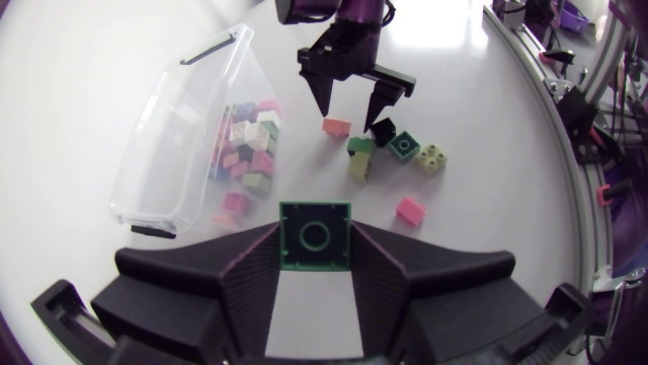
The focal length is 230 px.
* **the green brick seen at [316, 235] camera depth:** 9.7 cm
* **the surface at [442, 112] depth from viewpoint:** 30.5 cm
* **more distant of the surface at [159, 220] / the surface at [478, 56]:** the surface at [478, 56]
